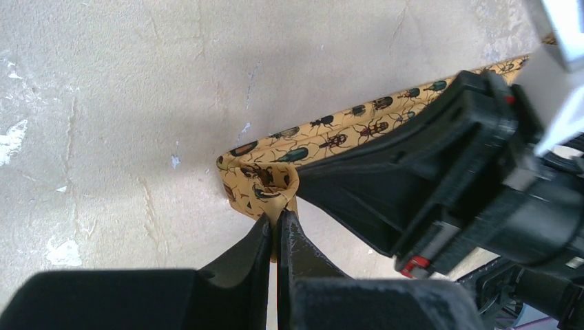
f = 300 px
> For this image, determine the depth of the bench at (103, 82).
17.0 centimetres, roughly.
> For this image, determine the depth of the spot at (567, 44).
10.6 centimetres, roughly.
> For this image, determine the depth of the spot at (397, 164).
14.2 centimetres, roughly.
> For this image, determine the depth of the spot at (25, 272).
17.2 centimetres, roughly.
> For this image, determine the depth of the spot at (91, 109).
17.0 centimetres, roughly.
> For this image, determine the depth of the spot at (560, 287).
39.7 centimetres, roughly.
